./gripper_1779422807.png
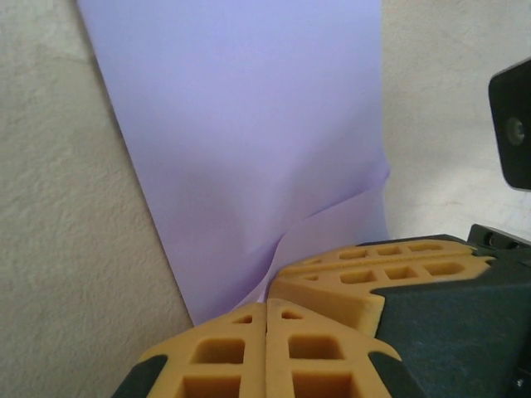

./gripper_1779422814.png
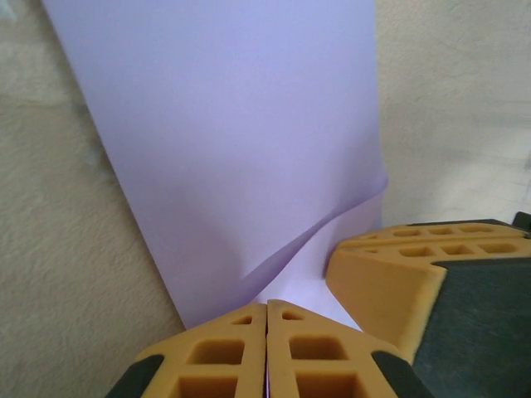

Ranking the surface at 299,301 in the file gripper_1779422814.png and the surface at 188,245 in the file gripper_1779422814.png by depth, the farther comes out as the surface at 299,301 in the file gripper_1779422814.png.
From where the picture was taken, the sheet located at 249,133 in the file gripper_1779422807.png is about 89 millimeters away.
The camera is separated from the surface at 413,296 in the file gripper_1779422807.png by 78 millimeters.
